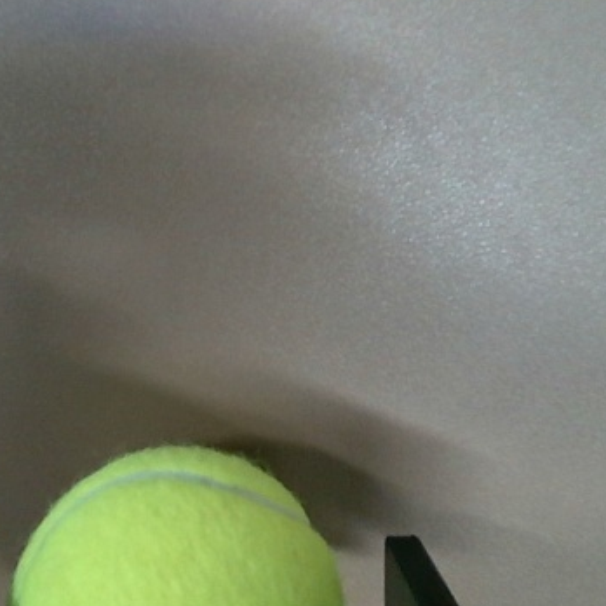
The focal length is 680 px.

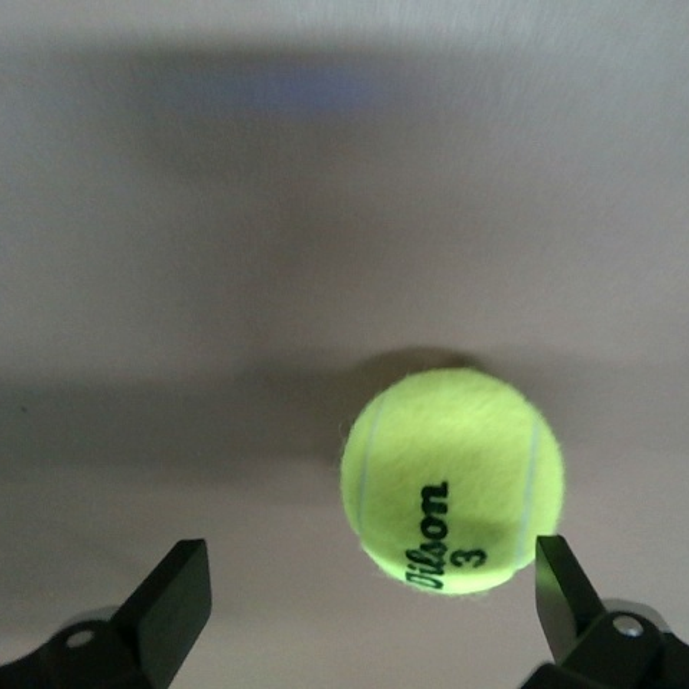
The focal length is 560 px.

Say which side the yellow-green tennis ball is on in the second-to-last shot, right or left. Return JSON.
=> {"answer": "left"}
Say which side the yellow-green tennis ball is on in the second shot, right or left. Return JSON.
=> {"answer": "right"}
